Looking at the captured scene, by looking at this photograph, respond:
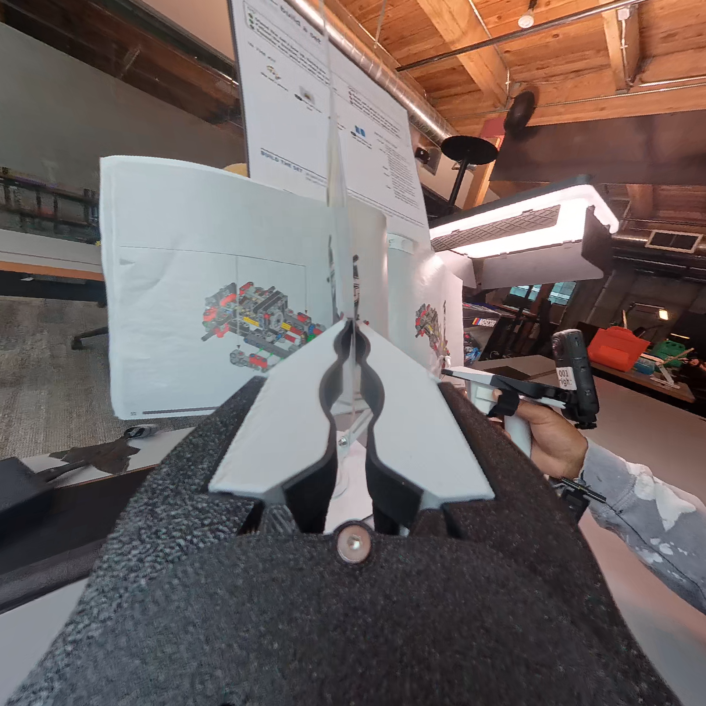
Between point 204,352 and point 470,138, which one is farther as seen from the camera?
point 470,138

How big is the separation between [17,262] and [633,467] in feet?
5.660

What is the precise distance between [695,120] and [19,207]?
20.323ft

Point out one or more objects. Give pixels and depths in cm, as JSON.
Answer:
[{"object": "white poster board", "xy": [290, 95], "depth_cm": 30.2}, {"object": "single page", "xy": [336, 160], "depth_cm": 13.8}, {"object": "open instruction booklet", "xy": [214, 290], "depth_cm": 23.3}]

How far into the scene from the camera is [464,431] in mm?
78

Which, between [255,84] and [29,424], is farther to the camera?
[29,424]

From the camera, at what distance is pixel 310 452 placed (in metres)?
0.072

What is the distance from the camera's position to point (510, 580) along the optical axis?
47 mm

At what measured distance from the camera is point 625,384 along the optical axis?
223.3 centimetres

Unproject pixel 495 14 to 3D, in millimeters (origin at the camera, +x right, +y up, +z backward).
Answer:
(1354, 3224, -2822)

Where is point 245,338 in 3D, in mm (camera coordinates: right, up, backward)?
(-88, 12, -243)

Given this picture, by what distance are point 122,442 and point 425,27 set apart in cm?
470.0

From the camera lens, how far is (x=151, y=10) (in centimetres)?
246.0

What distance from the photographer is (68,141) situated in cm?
252.0

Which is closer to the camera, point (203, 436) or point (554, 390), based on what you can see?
point (203, 436)

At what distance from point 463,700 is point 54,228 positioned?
4.162 metres

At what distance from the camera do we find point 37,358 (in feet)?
5.498

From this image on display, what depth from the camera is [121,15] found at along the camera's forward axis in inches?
101.68
